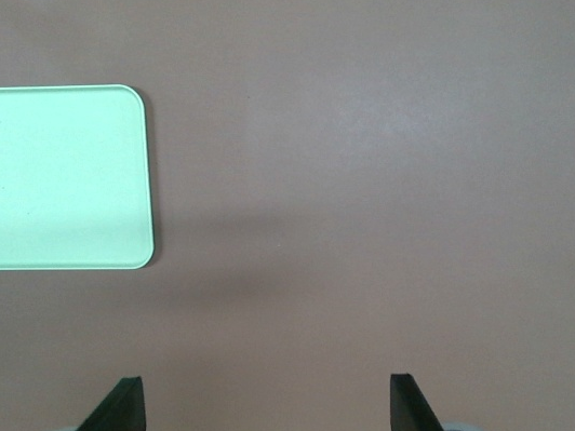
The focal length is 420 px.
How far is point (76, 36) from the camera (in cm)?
57.8
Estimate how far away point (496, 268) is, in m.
0.611
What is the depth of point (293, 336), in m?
0.643
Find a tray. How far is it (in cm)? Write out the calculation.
Pixel: (49, 163)
Endpoints: (48, 88), (50, 268)
Size in the image = √((50 − 48)² + (268 − 88)²) = 180 px
True size ≈ 26.6 cm
Distance = focal length × true size ÷ size in the image = 420 × 26.6 ÷ 180 = 62.1 cm
